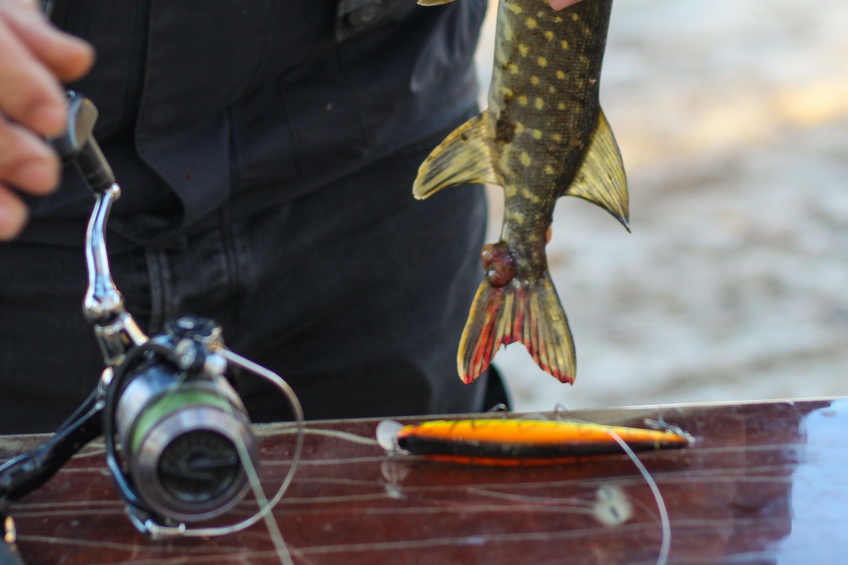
From where the picture was taken, the orange and black lure is about 66.1 cm away.
Taking its longest dimension, the orange and black lure measures about 10.4 cm.
The orange and black lure has a width of 1.6 cm.
